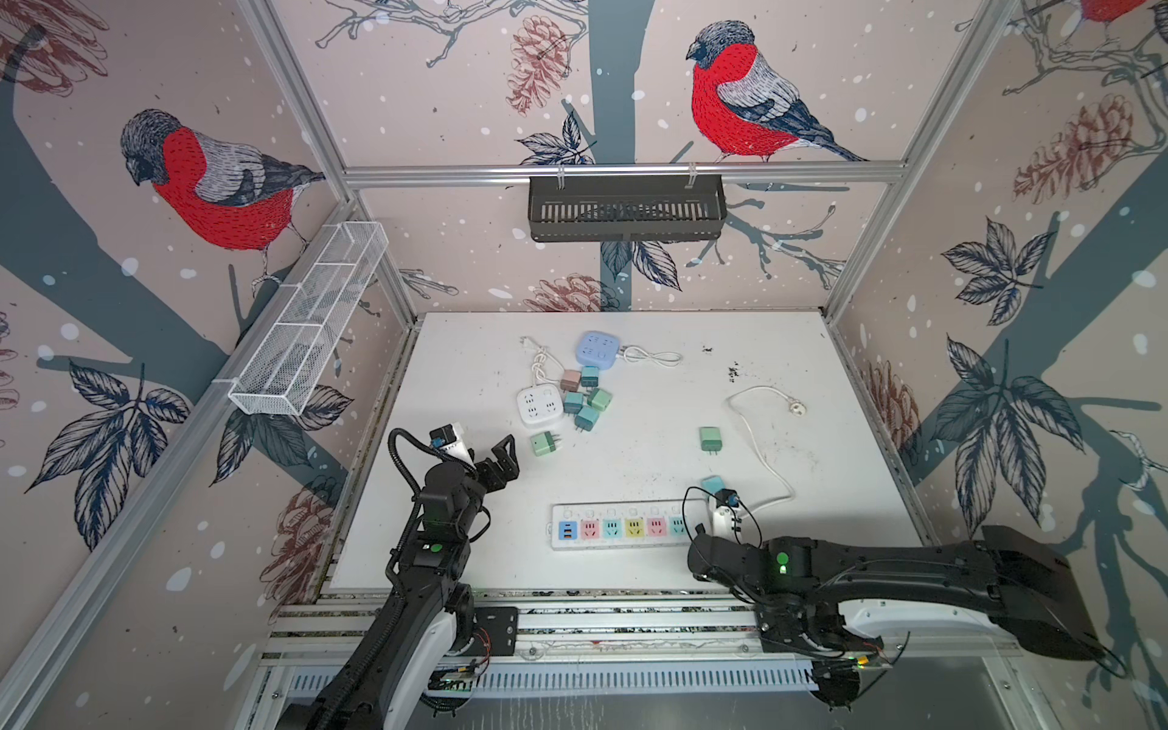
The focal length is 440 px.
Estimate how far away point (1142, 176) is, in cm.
52.0
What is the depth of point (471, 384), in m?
1.093
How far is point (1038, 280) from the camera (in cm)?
65.0
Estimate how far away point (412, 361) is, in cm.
114.3
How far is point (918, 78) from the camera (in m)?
0.825
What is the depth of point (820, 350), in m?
1.162
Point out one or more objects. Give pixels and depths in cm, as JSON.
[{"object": "white wire mesh shelf", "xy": [281, 373], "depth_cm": 71.9}, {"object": "pink plug adapter", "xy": [571, 377], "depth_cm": 107.9}]
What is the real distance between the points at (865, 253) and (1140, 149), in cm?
58.3
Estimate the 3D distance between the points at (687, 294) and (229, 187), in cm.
99.3
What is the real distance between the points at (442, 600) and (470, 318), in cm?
79.5
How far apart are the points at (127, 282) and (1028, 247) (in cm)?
123.3
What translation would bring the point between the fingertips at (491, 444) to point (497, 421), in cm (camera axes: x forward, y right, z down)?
16.8, -2.8, -1.7
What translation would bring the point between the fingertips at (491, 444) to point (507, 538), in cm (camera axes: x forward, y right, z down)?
-0.3, 3.0, 18.1
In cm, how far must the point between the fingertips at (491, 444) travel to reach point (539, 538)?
20.2
